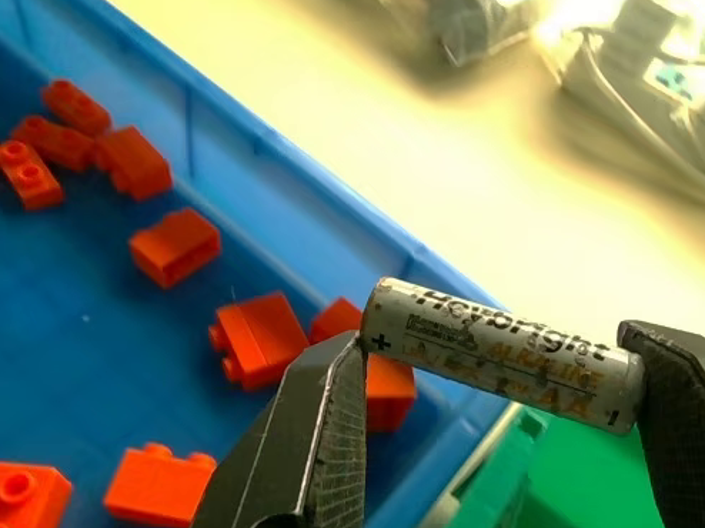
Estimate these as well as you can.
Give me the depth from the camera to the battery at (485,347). Close to 9.4 centimeters.
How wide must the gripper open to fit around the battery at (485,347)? 1.3 centimeters, roughly.
